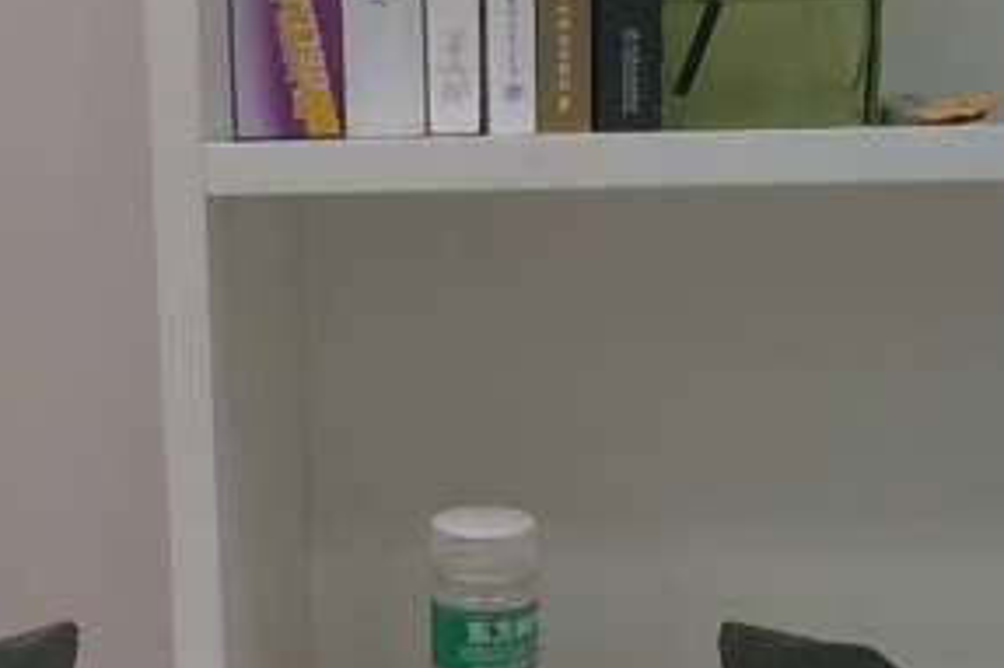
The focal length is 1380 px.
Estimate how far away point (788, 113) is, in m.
0.557
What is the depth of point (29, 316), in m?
0.742
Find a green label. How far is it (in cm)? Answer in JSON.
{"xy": [477, 645], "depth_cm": 50.2}
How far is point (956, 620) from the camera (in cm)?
70.3
